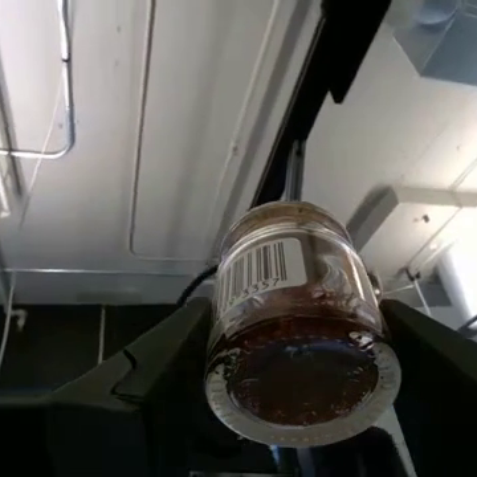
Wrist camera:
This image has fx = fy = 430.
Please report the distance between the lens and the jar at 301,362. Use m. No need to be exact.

The camera is 0.09 meters from the jar at 301,362.

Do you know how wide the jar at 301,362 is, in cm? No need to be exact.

Around 4 centimeters across.

